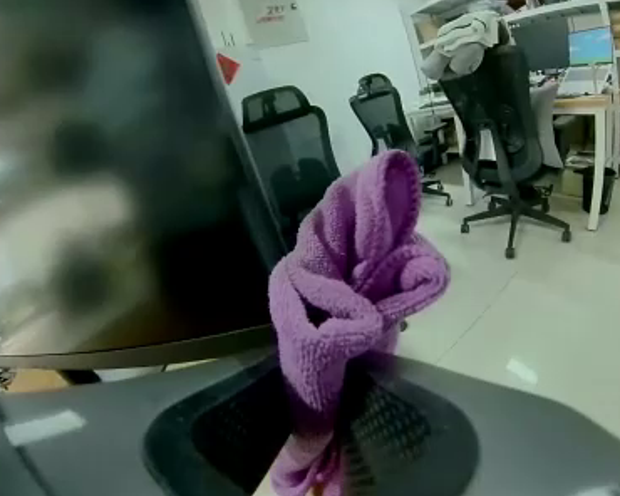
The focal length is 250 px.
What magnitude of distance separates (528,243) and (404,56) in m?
2.226

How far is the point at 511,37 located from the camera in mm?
660

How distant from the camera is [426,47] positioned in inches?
77.78

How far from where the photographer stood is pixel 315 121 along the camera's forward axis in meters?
1.163

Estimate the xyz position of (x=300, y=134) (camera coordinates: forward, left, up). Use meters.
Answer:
(1.161, 0.049, 0.554)

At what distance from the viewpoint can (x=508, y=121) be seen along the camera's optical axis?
2.788 ft

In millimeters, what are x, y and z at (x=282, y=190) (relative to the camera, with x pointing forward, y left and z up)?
(1204, 137, 281)

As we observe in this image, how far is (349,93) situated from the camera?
1.881m

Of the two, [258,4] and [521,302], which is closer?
[521,302]

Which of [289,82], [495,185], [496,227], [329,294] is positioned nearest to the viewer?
[329,294]

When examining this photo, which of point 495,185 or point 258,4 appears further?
point 258,4

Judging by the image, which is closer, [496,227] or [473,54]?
[473,54]

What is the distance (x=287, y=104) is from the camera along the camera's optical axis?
3.563 ft

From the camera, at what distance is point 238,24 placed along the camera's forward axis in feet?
4.362

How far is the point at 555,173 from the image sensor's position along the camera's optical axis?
863 mm

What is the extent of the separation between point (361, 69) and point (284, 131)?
1370 millimetres

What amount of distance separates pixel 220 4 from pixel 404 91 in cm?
186.7

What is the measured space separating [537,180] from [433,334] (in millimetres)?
877

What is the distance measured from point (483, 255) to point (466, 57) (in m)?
0.961

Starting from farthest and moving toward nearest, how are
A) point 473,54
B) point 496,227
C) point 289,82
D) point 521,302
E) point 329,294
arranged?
1. point 289,82
2. point 496,227
3. point 521,302
4. point 473,54
5. point 329,294

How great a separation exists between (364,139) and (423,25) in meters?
1.504

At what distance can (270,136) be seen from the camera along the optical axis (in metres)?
1.105

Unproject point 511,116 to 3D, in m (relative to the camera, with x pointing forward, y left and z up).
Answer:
(0.824, -0.884, 0.562)
